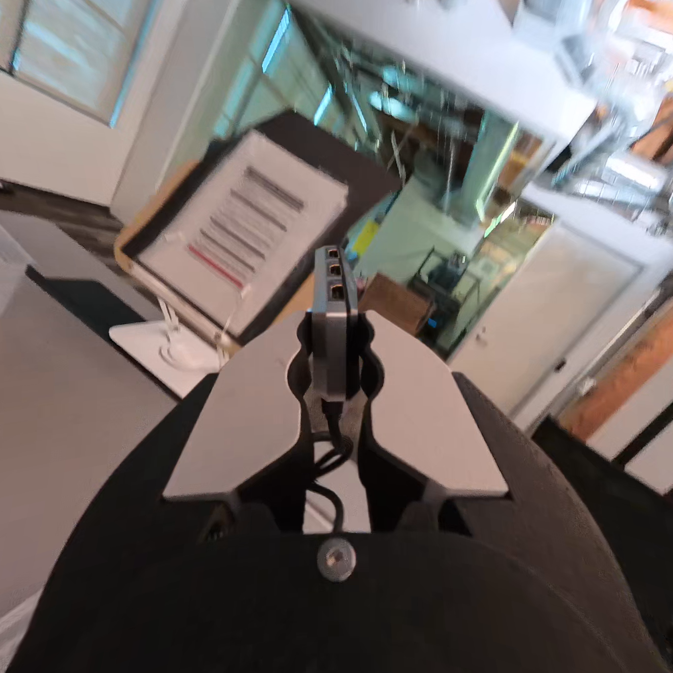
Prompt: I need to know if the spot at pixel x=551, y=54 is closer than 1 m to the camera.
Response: no

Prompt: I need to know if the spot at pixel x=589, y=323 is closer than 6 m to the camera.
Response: yes

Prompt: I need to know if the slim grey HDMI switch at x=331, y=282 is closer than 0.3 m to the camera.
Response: yes

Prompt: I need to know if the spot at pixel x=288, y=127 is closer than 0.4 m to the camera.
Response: no

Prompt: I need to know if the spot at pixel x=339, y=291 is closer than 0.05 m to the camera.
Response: no

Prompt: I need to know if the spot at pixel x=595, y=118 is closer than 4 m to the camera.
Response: yes

